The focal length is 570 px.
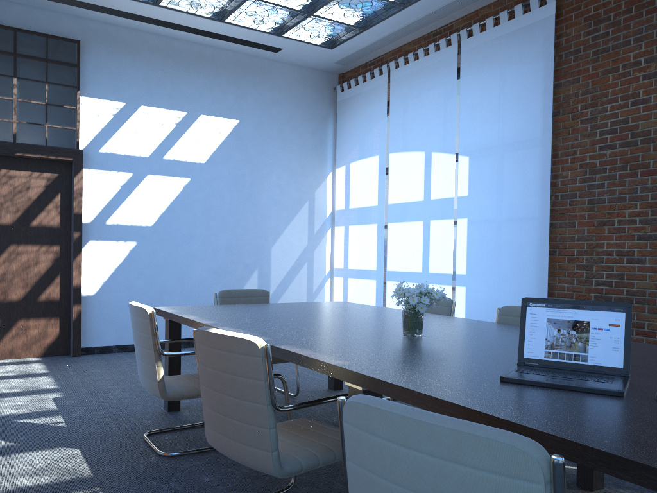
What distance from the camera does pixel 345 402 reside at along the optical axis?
1371mm

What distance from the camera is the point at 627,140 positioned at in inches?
189

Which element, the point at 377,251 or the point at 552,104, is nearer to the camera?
the point at 552,104

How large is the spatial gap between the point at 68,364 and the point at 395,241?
4.12 meters

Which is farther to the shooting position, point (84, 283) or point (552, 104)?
point (84, 283)

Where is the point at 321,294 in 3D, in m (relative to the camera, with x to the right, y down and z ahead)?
(-0.10, 0.38, 8.58)

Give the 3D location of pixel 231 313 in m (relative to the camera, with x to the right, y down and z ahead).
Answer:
(-0.70, 0.32, 4.14)

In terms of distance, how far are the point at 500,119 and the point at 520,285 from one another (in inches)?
68.0

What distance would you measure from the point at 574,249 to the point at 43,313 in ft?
19.0

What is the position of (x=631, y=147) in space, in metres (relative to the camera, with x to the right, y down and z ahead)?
(2.55, -1.02, 4.79)

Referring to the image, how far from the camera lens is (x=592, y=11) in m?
5.09

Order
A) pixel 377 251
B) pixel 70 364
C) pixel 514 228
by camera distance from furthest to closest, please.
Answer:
pixel 377 251, pixel 70 364, pixel 514 228

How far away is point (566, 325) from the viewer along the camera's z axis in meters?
2.16

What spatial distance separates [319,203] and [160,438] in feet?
17.2

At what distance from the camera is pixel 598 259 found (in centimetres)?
503

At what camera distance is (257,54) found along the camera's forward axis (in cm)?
784

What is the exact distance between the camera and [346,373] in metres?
2.17

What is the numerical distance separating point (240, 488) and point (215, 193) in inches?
205

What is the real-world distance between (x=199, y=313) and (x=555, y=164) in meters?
3.60

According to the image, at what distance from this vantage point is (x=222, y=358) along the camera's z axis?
2.34 metres

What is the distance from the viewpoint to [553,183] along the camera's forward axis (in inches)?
214

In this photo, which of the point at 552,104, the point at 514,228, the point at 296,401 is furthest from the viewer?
the point at 514,228

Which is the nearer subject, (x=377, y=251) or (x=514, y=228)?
(x=514, y=228)
